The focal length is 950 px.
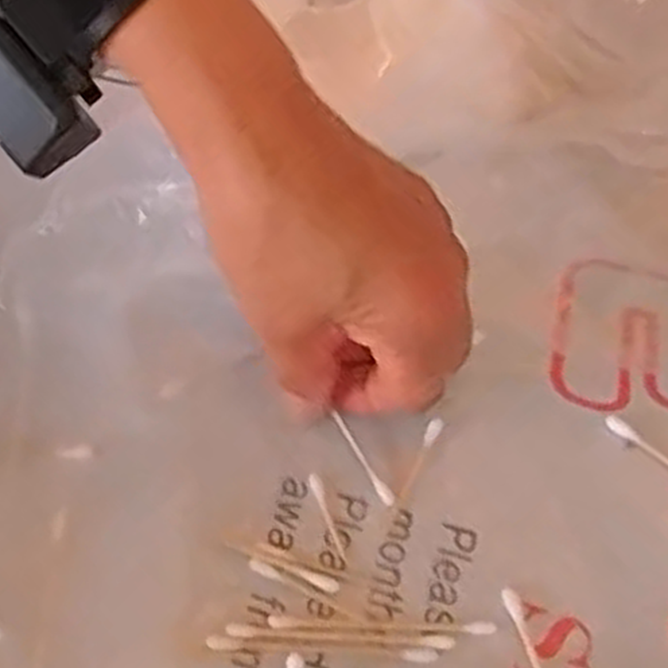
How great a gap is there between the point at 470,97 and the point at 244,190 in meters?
0.165

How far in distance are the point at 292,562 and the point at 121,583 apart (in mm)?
57

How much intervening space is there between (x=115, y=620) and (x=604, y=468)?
179 mm

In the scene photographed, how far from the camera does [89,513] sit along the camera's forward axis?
1.051ft

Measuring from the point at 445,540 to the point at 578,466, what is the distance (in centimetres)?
5.8

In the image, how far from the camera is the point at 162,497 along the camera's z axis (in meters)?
0.327

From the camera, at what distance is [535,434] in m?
0.361

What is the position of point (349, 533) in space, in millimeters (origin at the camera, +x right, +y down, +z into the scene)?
(4, 68, 332)

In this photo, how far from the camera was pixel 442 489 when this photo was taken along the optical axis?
1.129 feet

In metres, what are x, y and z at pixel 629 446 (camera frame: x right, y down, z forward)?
(0.104, 0.040, 0.359)

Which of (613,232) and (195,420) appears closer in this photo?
(195,420)

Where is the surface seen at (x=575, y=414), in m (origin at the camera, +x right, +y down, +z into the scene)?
(0.087, 0.029, 0.367)

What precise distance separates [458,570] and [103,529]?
0.394ft

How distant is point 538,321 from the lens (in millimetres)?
382

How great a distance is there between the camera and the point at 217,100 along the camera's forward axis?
0.279 m

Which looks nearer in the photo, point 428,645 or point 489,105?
point 428,645

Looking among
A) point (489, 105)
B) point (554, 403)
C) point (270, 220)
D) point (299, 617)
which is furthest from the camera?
point (489, 105)

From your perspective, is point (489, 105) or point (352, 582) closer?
point (352, 582)

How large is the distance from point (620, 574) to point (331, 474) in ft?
0.326

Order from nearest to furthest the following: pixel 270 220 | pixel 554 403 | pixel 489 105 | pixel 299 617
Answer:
pixel 270 220 → pixel 299 617 → pixel 554 403 → pixel 489 105

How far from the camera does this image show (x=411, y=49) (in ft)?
1.375

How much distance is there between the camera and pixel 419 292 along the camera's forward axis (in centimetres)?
28.9

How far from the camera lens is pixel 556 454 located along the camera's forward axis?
0.358 metres
